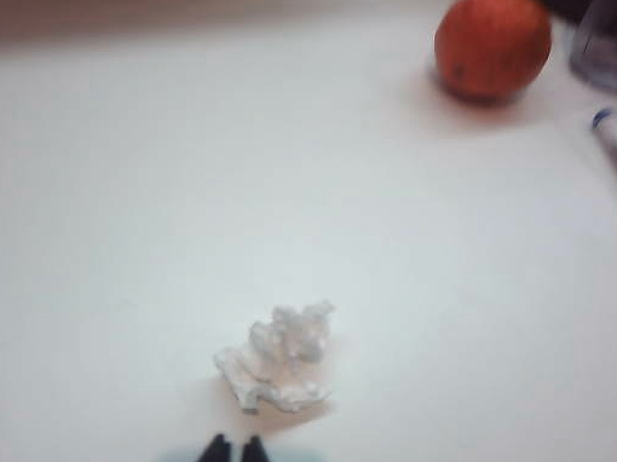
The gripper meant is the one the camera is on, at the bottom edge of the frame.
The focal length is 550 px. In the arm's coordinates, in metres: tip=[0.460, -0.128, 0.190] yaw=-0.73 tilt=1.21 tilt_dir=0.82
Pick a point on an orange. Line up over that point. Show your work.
Orange: at (494, 34)
Where the gripper would land: below the image
Offset right in the image ≈ 0.142 m
Offset up in the image ≈ 0.305 m
Image right, in the arm's axes = (cos(yaw), sin(yaw)) = (cos(-0.73), sin(-0.73)) = (0.745, -0.667)
Image up, in the arm's axes = (-sin(yaw), cos(yaw)) = (0.667, 0.745)
Move = offset right × image right + offset up × image up = 0.142 × (0.745, -0.667) + 0.305 × (0.667, 0.745) = (0.309, 0.133) m
Target = tip + move = (0.460, -0.128) + (0.309, 0.133) = (0.769, 0.005) m
Length of the move = √(0.309² + 0.133²) = 0.336 m
Lined up before moving (within 0.02 m)? 0.336 ≥ 0.02, so no
